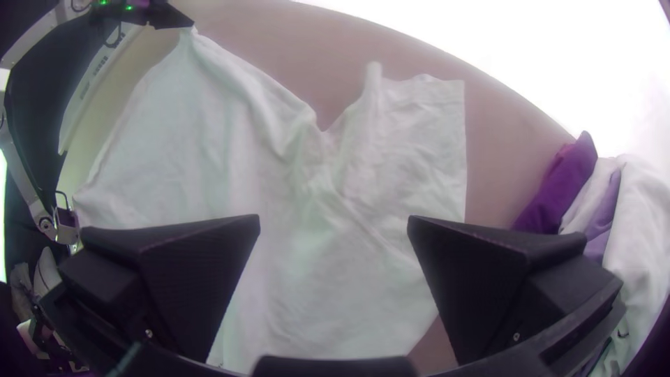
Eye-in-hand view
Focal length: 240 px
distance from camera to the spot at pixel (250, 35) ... 32.9 cm.
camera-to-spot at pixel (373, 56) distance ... 28.4 cm.
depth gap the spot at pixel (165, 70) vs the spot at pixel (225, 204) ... 9.5 cm.
